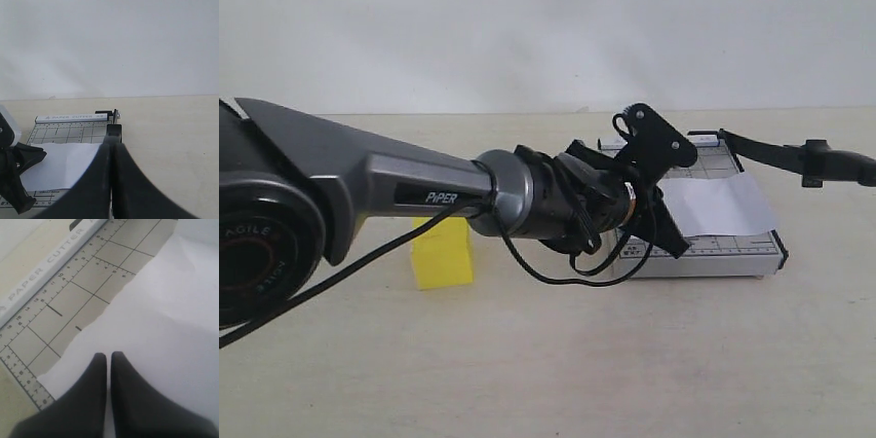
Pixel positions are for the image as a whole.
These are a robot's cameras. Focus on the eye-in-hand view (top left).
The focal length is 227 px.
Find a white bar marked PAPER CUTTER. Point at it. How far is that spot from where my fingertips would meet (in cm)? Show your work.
Where the fingertips would meet: pixel (112, 160), depth ≈ 12.1 cm
White bar marked PAPER CUTTER: pixel (72, 117), depth ≈ 51.0 cm
Ahead = object depth - fingertip depth = 51.0 - 12.1 = 38.9 cm
Right of the fingertips ≈ -8.9 cm
Down from the fingertips ≈ 1.5 cm
Distance = √(ahead² + right² + down²) = √(38.9² + (-8.9)² + 1.5²) = 39.9 cm
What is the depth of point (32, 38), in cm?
57.3
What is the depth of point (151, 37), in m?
0.553
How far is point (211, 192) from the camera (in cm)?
38.7
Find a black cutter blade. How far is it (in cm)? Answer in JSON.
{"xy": [115, 118], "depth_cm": 50.8}
